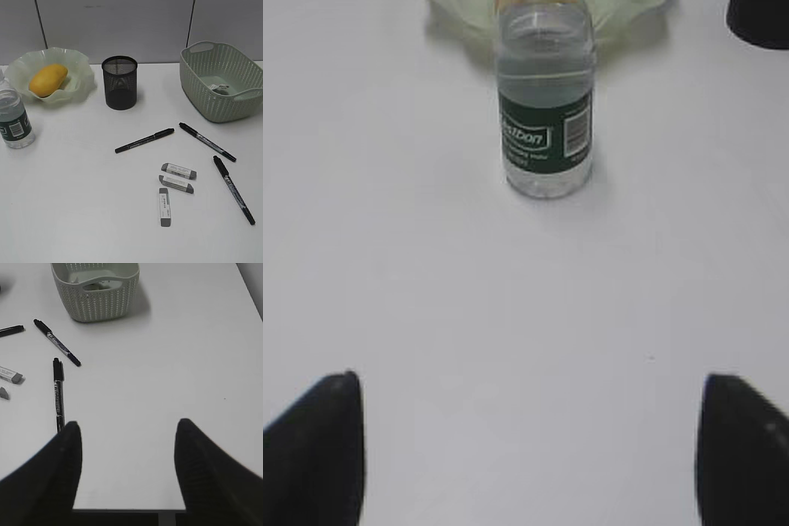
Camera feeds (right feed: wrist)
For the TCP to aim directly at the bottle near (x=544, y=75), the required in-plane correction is 1.4 cm right and 0.6 cm up.
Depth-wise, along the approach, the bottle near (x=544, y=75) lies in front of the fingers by 31.1 cm.
